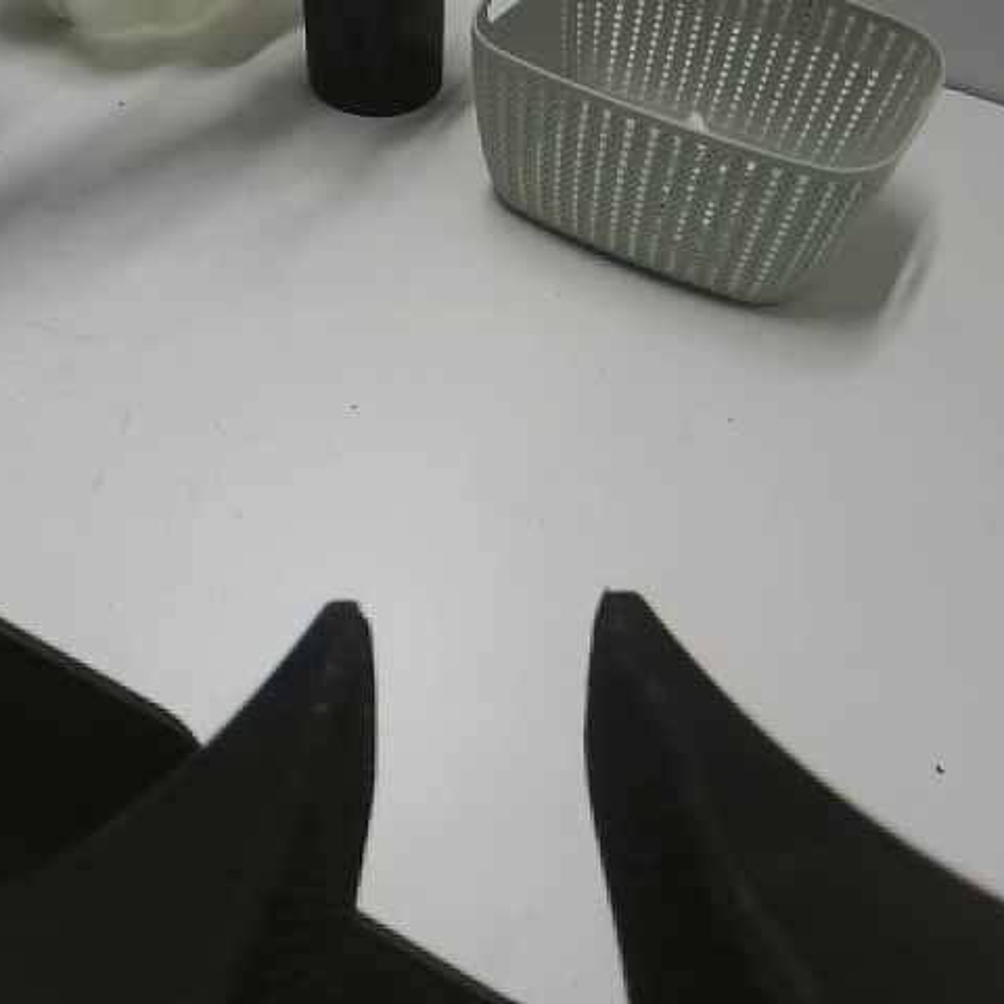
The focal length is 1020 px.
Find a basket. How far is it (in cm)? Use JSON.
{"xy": [710, 141], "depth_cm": 42.7}
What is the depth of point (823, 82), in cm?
53.8
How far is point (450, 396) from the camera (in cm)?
44.8
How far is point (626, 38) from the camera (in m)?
0.570
